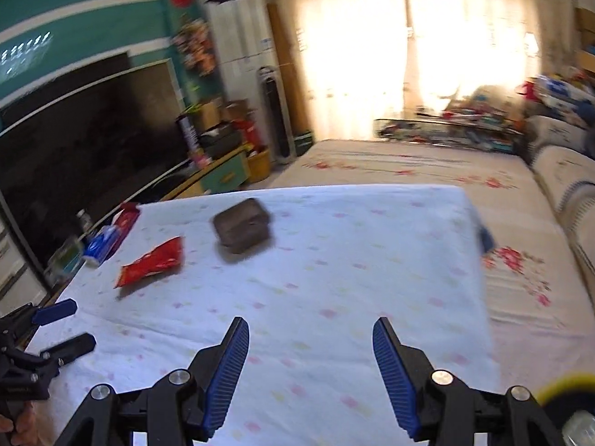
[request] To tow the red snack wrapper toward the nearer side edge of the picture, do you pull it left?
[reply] yes
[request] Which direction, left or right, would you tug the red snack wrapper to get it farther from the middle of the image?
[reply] left
